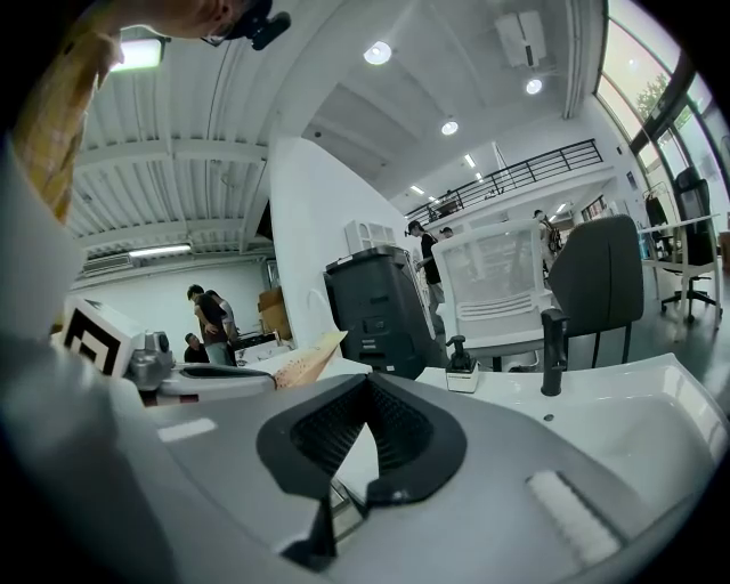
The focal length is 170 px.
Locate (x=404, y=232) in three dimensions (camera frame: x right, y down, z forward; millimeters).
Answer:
(880, -1310, 3802)

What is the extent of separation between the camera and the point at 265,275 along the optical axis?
2742mm

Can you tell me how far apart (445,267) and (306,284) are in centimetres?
88.1

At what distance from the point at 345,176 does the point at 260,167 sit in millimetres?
1815

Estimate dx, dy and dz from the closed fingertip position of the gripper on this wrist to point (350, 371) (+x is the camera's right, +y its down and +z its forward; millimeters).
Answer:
(-49, 245, 477)

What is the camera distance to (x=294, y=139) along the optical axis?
3.994 ft

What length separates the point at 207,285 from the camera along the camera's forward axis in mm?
3136

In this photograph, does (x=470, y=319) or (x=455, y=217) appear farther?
(x=455, y=217)

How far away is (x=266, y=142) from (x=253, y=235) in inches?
80.21

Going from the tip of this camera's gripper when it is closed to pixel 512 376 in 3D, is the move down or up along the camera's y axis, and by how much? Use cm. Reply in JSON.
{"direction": "down", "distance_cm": 16.0}

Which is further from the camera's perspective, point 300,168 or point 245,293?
point 245,293

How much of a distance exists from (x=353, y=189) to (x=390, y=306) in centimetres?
282.6

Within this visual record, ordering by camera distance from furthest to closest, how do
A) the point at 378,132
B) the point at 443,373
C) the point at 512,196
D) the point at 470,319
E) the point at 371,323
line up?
the point at 378,132 → the point at 512,196 → the point at 371,323 → the point at 470,319 → the point at 443,373

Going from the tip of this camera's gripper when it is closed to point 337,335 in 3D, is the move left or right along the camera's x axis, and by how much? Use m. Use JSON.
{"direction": "left", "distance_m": 0.030}

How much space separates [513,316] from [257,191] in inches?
107.69

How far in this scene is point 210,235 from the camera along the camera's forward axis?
9.110 ft

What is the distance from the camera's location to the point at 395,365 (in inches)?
39.68

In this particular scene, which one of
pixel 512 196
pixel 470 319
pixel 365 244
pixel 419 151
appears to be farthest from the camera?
pixel 419 151

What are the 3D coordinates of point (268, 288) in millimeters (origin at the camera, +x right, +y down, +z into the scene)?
(-1666, -14, 2704)

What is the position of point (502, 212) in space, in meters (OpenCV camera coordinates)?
(3.740, -2.092, 3.760)

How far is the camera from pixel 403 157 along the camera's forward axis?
192.52 inches

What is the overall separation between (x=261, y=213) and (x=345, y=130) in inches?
147.23

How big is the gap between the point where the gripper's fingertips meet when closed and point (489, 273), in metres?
0.718

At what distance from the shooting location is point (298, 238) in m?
1.172

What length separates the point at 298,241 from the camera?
1169 millimetres

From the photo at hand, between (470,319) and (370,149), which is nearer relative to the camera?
(470,319)

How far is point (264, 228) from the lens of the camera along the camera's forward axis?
9.621ft
